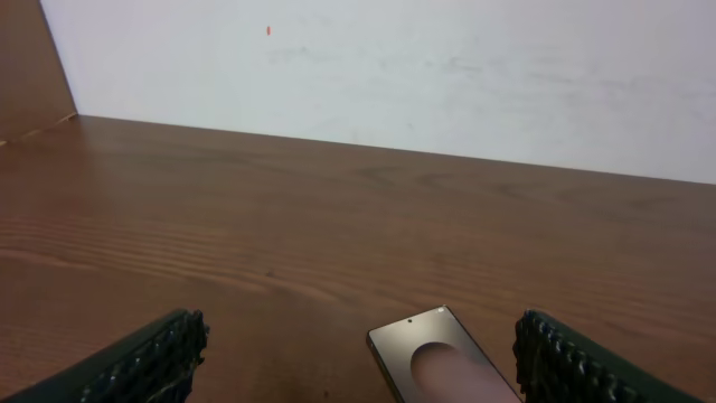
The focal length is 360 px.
vertical distance from gripper axis to the phone at (439, 369) (tool frame)?
Options: up: 0.15 meters | down: 0.15 meters
down: 0.15 meters
Along the approach direction, how far must the gripper still advance to reach the phone at (439, 369)?
Options: 0.11 meters | 0.17 meters
0.11 meters
Relative to where the hand is now, is the phone at (439, 369) left or right?
Options: left | right
right
